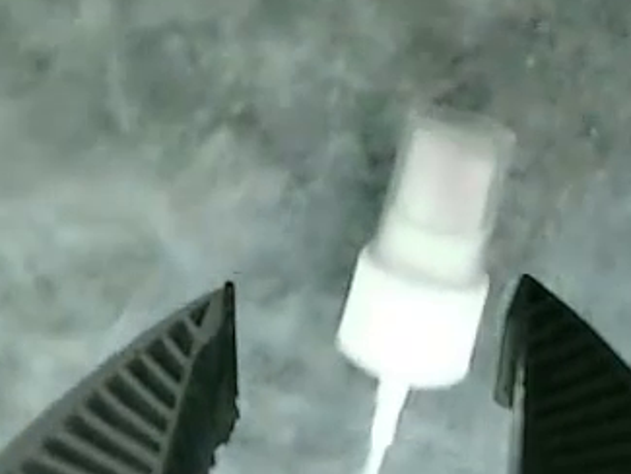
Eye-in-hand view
### how much farther is the spot at pixel (451, 443) compared to the spot at pixel (253, 78)
In cm, please.
Roughly 4.4 cm farther from the camera.

### How far is the spot at pixel (602, 154) located from the spot at pixel (253, 78) (cm)?
It comes to 6.7 cm.

### i need the depth for the spot at pixel (142, 113)
In cm, please.
15.0 cm.

### The spot at pixel (197, 201) is how far from the camera (cm)?
Close to 15.9 cm.

### How much distance lies between the spot at pixel (447, 100) and the spot at pixel (142, 113), point to point (cm)?
The distance is about 5.3 cm.

### Please report the distance between the lens and the spot at pixel (447, 100). In cm, please.
It's about 15.4 cm away.

